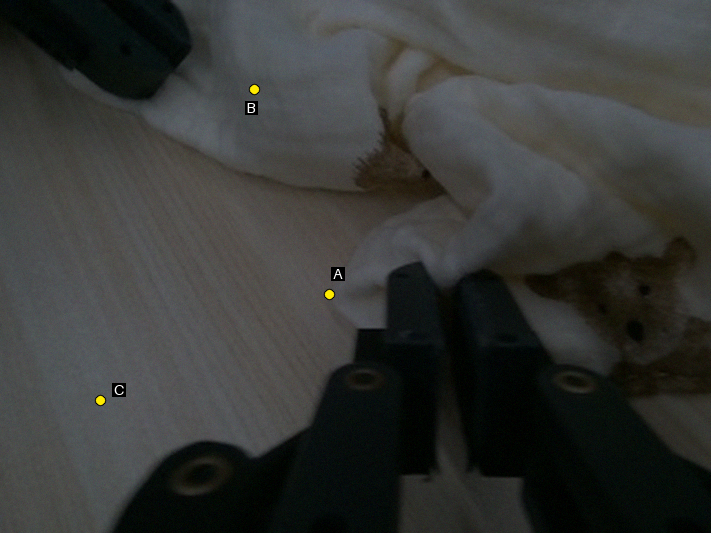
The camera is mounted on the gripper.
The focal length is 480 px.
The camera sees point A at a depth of 121 millimeters.
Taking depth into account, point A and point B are 50 millimeters apart.
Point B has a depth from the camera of 108 millimeters.
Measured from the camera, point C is 118 millimeters away.
